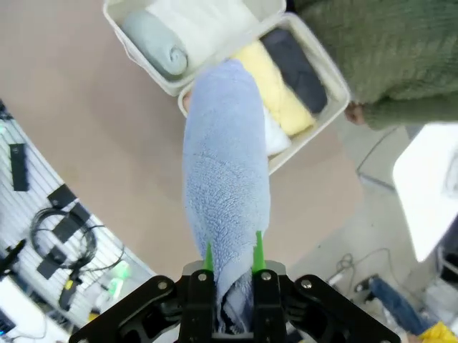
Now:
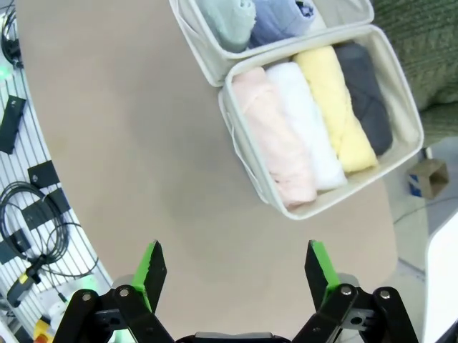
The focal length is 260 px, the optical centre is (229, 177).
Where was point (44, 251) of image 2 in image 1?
[79, 256]
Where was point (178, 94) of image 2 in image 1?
[148, 109]
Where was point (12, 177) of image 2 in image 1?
[35, 208]
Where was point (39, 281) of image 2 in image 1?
[82, 281]
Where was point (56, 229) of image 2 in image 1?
[85, 235]
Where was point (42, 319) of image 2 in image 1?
[92, 311]
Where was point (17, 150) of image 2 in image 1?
[32, 185]
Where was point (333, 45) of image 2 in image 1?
[259, 39]
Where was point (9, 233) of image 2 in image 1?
[46, 252]
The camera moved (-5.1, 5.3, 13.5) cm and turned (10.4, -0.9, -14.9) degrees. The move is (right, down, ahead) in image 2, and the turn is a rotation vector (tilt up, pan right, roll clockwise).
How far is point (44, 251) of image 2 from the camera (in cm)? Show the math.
In image 1: (79, 256)
Lens distortion: too large to triangulate
Estimated depth ≈ 54.6 cm
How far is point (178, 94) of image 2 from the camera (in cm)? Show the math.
In image 1: (148, 109)
Lens distortion: too large to triangulate
Estimated depth ≈ 42.3 cm
